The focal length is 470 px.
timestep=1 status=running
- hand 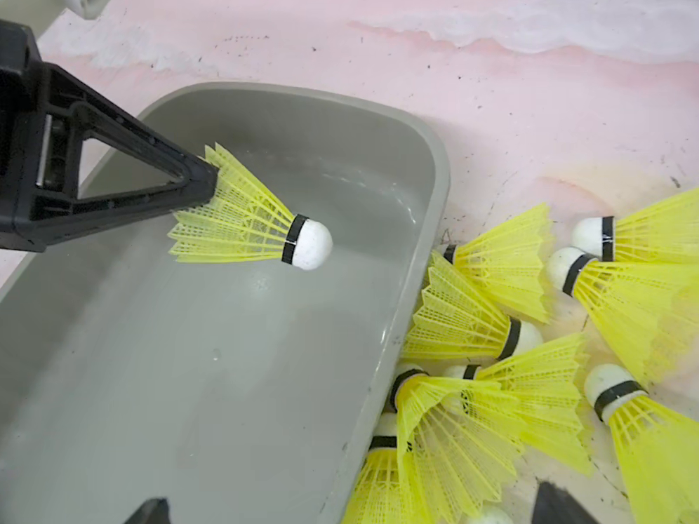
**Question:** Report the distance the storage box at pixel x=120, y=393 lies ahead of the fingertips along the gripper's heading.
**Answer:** 182 millimetres

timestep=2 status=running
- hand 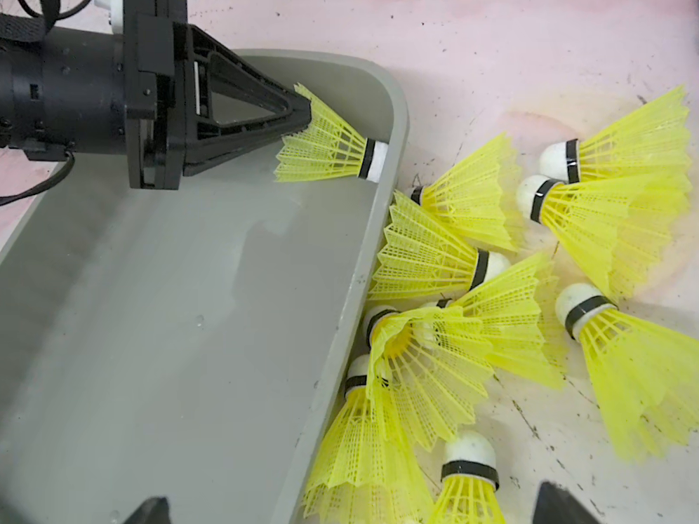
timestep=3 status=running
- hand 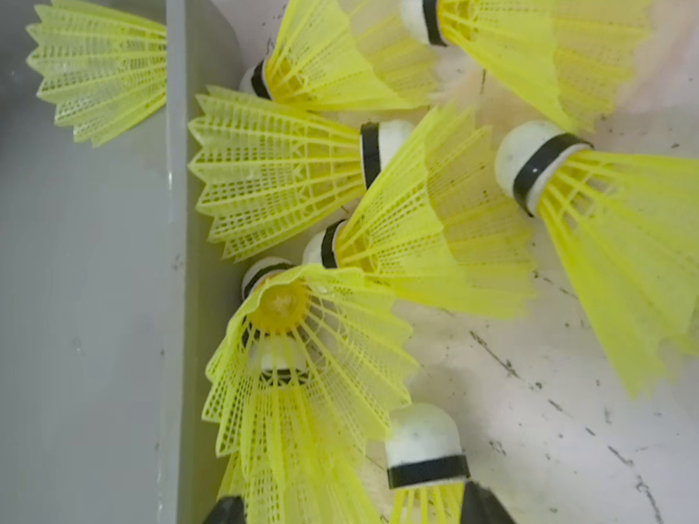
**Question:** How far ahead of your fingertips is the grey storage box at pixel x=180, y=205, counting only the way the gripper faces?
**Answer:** 78 millimetres

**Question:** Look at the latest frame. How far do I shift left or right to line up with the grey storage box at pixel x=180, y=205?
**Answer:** Left 55 millimetres

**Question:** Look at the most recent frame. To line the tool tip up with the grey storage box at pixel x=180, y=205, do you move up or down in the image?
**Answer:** Up

